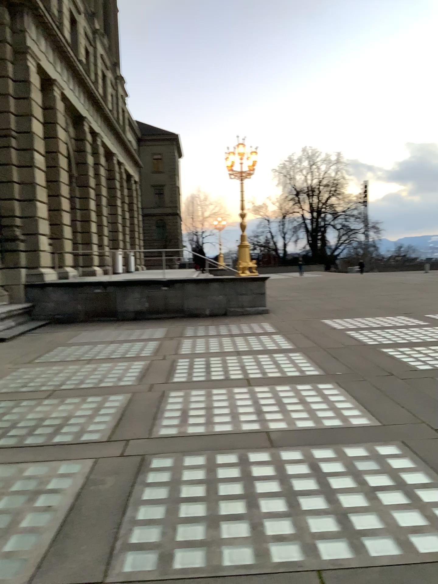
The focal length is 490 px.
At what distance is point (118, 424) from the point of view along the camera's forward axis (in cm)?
493

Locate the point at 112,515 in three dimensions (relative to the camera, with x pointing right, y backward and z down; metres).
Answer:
(-0.69, -3.18, 1.50)

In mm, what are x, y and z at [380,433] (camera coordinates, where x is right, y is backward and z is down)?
(1464, -4383, 1328)

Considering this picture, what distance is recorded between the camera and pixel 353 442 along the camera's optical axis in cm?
421

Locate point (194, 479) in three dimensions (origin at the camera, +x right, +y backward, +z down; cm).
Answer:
(-18, -363, 144)

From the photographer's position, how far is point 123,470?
12.7 feet

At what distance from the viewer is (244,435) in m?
4.50

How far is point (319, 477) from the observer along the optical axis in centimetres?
360

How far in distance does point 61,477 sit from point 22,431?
1345mm

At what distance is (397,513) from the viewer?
121 inches

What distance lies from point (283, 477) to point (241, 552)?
0.97 m

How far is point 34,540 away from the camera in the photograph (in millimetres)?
2918

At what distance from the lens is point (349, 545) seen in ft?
9.01

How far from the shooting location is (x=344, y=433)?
442cm
